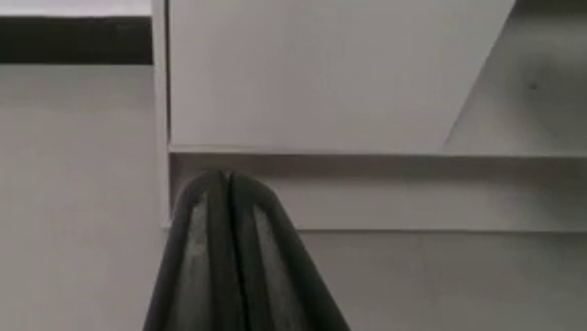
The picture puts pixel <520, 55> at a depth of 64.0 centimetres.
The distance between the camera and pixel <271, 100> comes out to 50.8 centimetres.
The distance between the camera and pixel <110, 329> comes out to 55.4 centimetres.
In this photo, of pixel <3, 157> and pixel <234, 118>, the more distant one is pixel <3, 157>.
From where the picture was taken, pixel <390, 313> is about 60.9 centimetres away.
In camera coordinates, pixel <279, 94> has a depth of 50.3 centimetres.
Taking depth into account, pixel <279, 94> and pixel <520, 55> are 25.3 centimetres apart.
